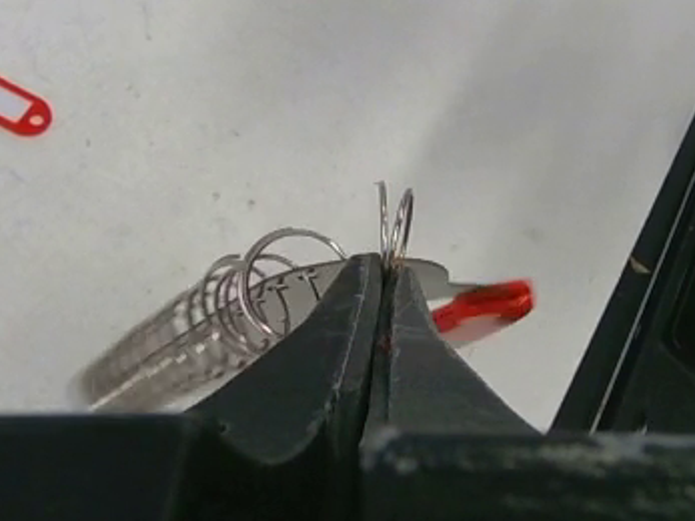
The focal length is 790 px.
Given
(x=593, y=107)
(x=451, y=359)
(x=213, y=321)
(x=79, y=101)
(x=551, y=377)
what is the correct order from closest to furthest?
(x=451, y=359) → (x=213, y=321) → (x=79, y=101) → (x=551, y=377) → (x=593, y=107)

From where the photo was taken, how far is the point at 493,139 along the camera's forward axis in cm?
46.8

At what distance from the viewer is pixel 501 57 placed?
49.5 centimetres

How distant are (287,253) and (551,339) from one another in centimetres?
15.3

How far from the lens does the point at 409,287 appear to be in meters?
0.13

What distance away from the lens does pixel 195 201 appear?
388 millimetres

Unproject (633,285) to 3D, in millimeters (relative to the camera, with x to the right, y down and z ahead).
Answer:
(174, 15, 469)

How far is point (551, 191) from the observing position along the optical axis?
18.45 inches

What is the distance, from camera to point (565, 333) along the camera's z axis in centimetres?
43.4

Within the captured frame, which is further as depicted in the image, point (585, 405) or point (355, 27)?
point (355, 27)

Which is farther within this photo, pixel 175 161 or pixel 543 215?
pixel 543 215

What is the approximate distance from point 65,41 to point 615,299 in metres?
0.34

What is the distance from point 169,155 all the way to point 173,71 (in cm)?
5.0

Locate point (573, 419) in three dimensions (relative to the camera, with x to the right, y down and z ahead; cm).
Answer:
(12.1, 8.4, 42.0)

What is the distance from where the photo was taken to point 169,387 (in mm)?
351

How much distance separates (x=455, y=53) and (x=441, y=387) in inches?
16.75

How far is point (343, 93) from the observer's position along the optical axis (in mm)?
443

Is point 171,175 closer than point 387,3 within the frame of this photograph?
Yes

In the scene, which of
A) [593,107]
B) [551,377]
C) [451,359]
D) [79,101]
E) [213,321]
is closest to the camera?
[451,359]

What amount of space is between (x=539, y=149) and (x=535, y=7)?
0.386 feet

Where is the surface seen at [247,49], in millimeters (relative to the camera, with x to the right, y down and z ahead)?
(-55, -117, 431)

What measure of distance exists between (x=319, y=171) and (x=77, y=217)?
12.2 cm

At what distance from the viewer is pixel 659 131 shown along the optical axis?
1.715ft
